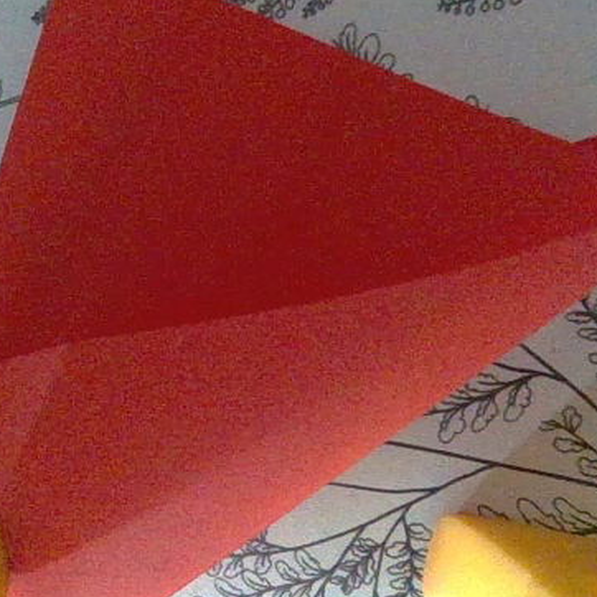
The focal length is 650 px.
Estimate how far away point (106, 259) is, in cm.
8.9
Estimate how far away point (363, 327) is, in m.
0.08
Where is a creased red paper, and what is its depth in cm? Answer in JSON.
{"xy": [254, 243], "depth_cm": 8.3}
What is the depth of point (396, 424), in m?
0.09
